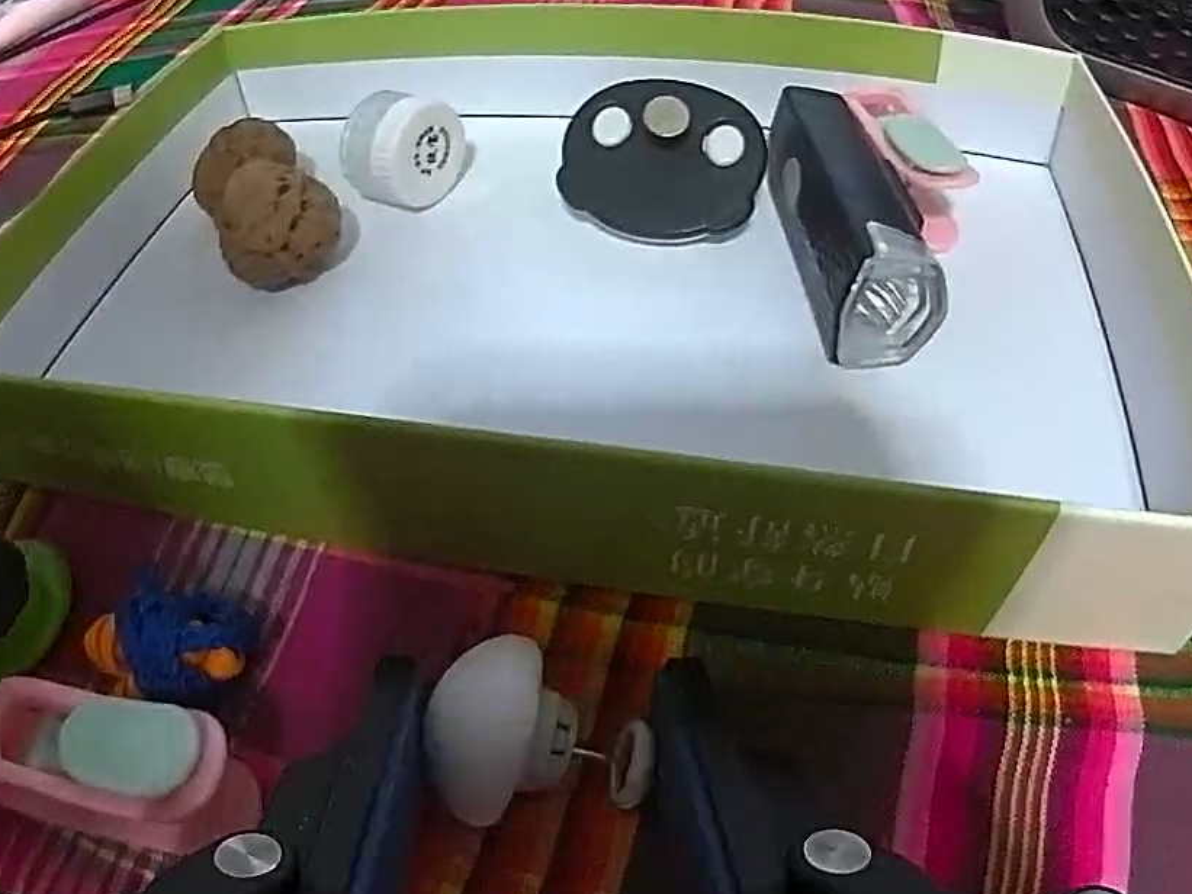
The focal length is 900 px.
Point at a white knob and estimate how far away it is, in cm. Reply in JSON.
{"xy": [487, 743], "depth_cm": 10.6}
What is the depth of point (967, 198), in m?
0.194
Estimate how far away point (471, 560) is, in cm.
14.3
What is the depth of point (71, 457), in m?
0.153
